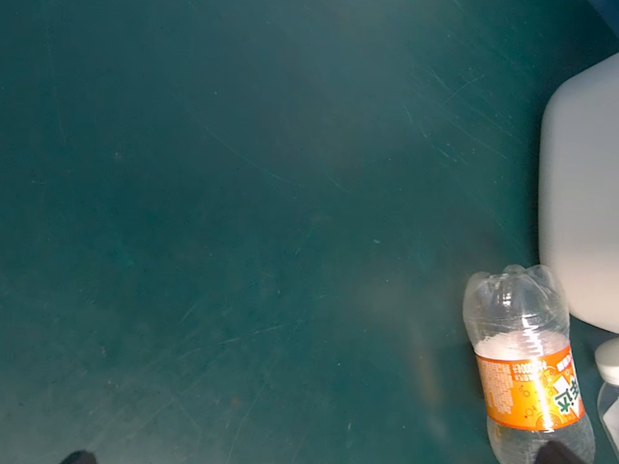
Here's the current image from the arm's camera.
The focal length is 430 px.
For this image, is the surface at [16, 400] less than 10 cm away from the camera?
=> No.
How far into the scene is the surface at [115, 196], counting from the camera? Round it.
=> 20 cm.
How far off is the surface at [247, 97] from whoever took this picture? Round it.
=> 24 cm.
